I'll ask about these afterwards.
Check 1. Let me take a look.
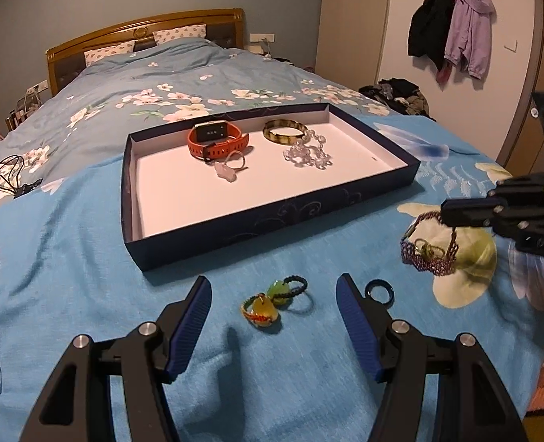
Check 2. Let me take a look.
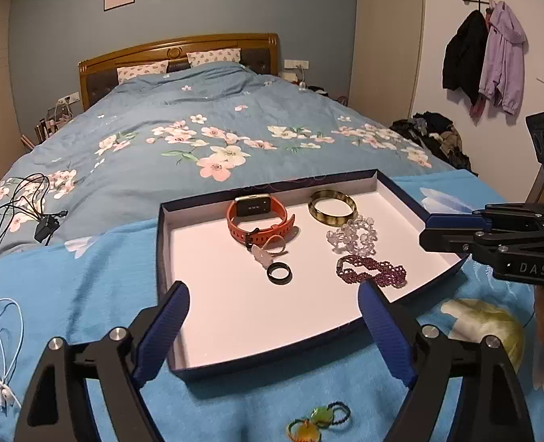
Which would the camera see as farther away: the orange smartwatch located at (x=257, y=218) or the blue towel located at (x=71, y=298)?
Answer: orange smartwatch
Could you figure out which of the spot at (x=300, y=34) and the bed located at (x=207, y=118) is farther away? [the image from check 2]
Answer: spot at (x=300, y=34)
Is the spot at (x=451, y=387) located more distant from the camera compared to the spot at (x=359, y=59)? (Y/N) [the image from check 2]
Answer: N
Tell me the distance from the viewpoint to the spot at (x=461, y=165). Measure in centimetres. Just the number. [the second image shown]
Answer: 120.5
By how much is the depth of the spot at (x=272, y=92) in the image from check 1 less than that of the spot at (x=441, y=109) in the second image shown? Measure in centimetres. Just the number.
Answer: 55.0
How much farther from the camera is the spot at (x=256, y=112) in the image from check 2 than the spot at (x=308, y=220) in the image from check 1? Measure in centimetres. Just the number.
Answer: 76.7
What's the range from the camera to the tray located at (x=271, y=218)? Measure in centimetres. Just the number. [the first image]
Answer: 18.2
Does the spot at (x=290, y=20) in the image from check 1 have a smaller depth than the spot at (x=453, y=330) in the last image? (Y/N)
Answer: N
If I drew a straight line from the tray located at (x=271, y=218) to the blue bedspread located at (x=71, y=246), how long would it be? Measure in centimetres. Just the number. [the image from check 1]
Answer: 17.9
